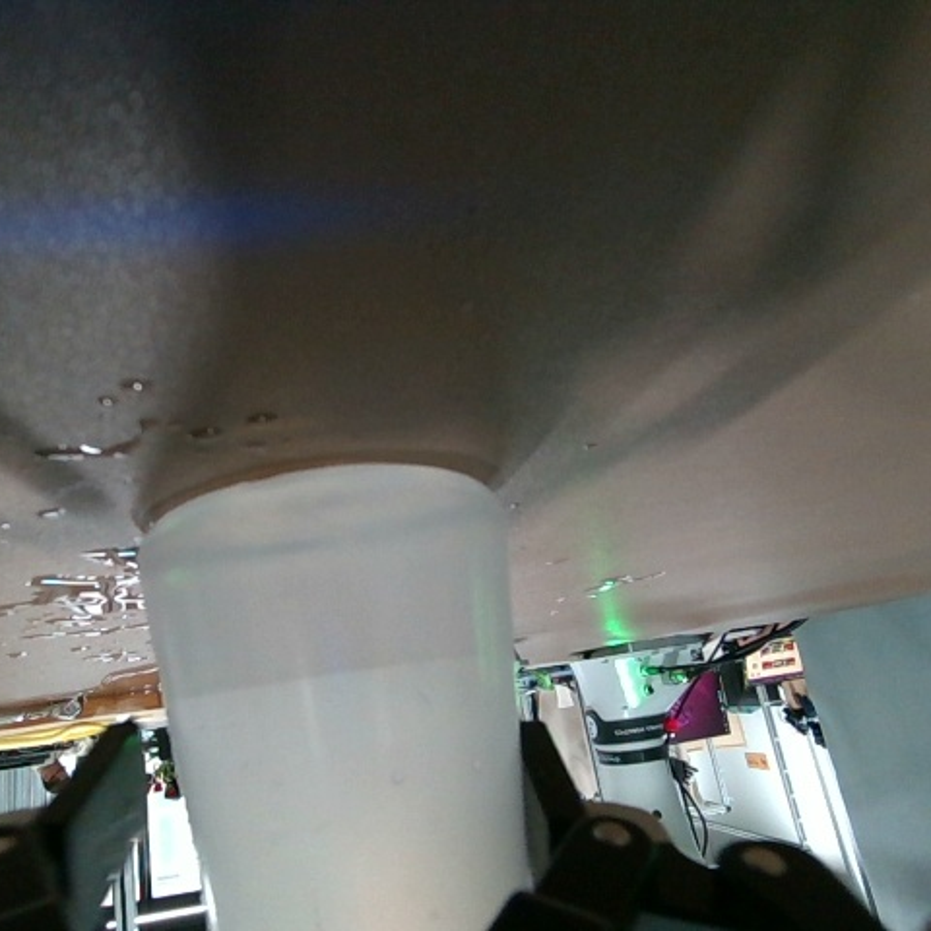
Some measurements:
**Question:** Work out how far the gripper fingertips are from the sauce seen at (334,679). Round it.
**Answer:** 6 cm

